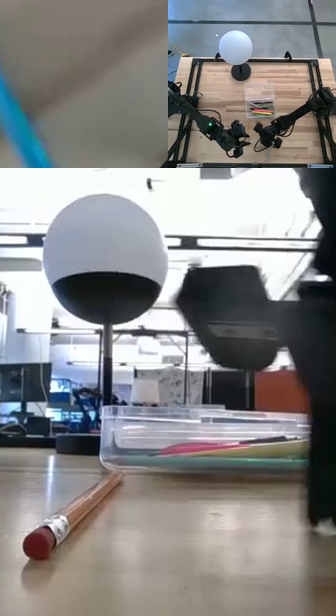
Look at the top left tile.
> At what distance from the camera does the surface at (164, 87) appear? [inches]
4.2 in.
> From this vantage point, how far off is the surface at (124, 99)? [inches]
4.2 in.
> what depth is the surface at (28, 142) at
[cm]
10.8 cm.
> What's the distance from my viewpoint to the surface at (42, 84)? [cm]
11.1 cm.
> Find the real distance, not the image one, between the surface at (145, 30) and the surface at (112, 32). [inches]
0.4 in.
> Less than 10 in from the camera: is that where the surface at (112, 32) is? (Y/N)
Y.
